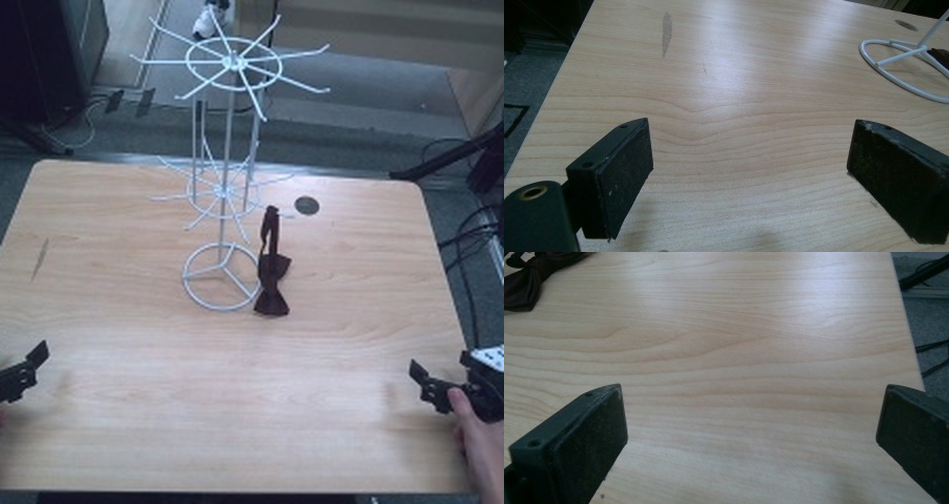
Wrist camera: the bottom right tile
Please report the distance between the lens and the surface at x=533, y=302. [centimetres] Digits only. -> 23.3
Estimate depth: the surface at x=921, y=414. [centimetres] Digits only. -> 7.2
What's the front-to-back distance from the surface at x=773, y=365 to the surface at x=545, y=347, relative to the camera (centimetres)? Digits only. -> 3.9
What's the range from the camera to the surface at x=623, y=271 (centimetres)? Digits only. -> 25.1
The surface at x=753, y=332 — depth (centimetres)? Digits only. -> 17.6
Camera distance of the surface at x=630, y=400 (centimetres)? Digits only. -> 15.6
